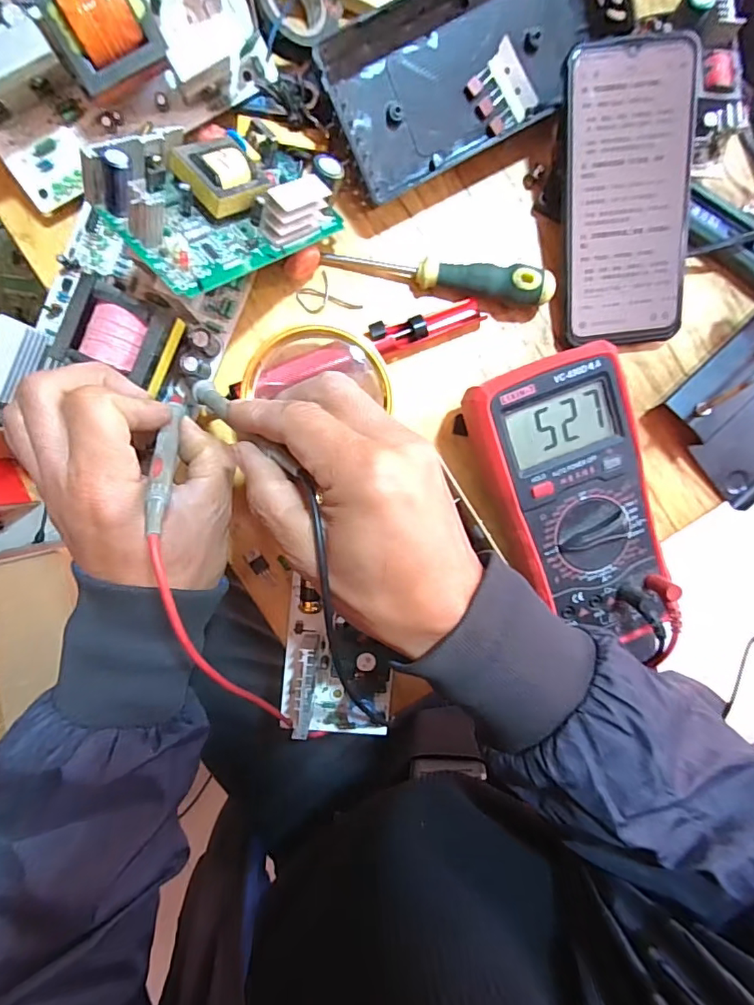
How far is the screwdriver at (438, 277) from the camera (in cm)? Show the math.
Opposite edges: (322, 265), (553, 275)
True span parallel to the image plane ≈ 14.7 cm
Apparent span = √((553 - 322)² + (275 - 265)²) = 231 px
Focal length ≈ 500 px
Distance = focal length · true span / apparent span = 500 · 14.7 / 231 = 31.8 cm
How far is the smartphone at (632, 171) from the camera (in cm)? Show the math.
Opposite edges: (634, 36), (628, 346)
True span parallel to the image plane ≈ 18.9 cm
Apparent span = √((634 - 628)² + (346 - 36)²) = 310 px
Distance = focal length · true span / apparent span = 500 · 18.9 / 310 = 30.5 cm
